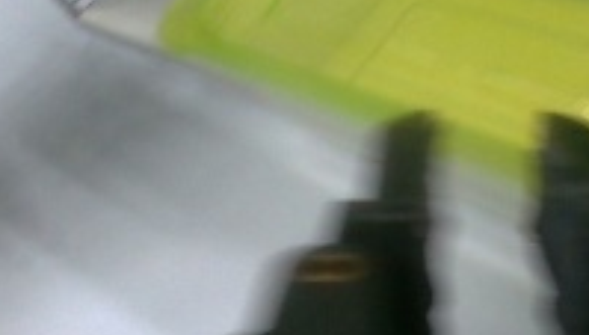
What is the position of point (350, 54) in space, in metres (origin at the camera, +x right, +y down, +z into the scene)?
(0.021, -0.041, 0.233)

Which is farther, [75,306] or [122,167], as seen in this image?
[122,167]

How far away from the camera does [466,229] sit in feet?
0.622

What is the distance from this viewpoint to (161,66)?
0.292 meters

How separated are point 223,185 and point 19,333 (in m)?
0.080

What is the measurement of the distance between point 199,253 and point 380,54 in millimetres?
91

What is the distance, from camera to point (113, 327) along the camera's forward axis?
22.2 cm

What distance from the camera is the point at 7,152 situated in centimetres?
29.7

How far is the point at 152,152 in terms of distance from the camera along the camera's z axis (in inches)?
10.34

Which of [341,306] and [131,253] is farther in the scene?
[131,253]

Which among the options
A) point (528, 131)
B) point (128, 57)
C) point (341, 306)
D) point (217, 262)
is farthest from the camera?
point (128, 57)

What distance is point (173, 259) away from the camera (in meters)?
0.228

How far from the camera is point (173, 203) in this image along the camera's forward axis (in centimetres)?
24.3

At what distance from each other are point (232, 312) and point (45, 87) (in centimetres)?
16.3

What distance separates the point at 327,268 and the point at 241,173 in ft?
0.547

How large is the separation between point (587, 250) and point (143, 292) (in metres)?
0.176

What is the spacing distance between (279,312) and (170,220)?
17.6cm

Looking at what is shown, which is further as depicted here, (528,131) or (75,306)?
(75,306)

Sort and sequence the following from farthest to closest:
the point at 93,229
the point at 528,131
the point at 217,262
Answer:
the point at 93,229 > the point at 217,262 > the point at 528,131

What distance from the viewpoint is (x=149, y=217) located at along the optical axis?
0.243 meters

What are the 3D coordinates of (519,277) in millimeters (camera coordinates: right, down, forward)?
(63, 31, 175)

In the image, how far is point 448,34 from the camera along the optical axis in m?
0.219

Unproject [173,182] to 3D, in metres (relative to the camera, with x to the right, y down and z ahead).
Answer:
(-0.043, 0.005, 0.249)
